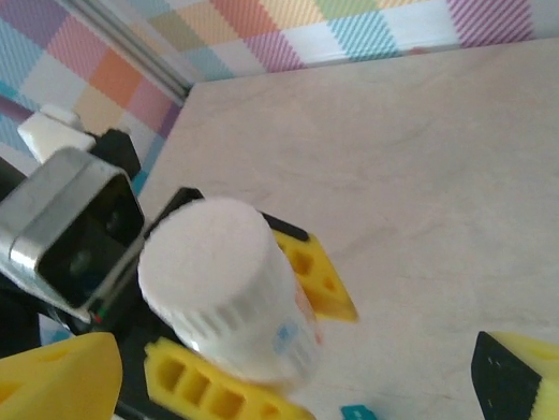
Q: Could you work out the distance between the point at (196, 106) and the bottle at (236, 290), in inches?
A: 31.1 inches
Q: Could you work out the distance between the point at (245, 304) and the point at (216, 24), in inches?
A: 27.0 inches
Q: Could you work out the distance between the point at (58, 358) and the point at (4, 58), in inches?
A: 30.9 inches
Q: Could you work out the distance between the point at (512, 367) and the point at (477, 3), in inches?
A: 21.0 inches
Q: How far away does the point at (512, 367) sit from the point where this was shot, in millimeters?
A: 77 millimeters
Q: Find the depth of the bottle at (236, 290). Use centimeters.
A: 11.4 centimeters
